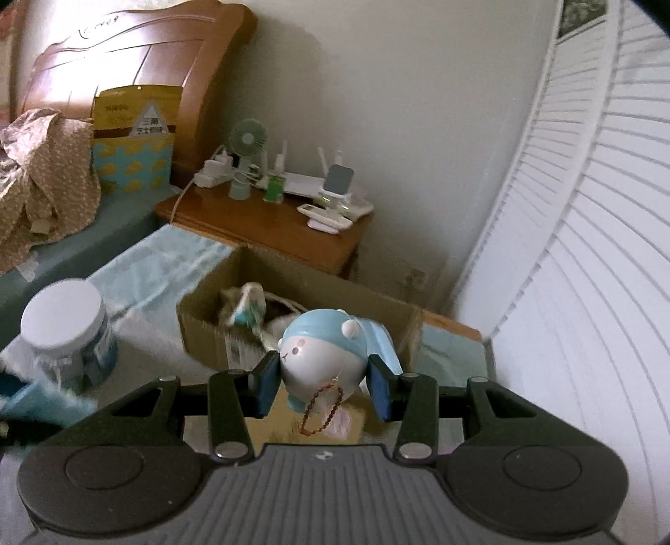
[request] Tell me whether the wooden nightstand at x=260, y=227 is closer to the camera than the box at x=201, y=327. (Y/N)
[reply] N.
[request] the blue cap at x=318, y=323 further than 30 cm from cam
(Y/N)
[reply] N.
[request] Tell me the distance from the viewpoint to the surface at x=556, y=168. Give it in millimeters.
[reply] 427 mm.
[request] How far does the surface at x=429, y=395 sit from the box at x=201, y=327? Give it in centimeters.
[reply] 22.9 cm.
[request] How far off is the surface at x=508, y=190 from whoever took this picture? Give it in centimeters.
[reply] 70.4 cm.
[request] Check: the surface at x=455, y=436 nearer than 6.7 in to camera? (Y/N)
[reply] N.
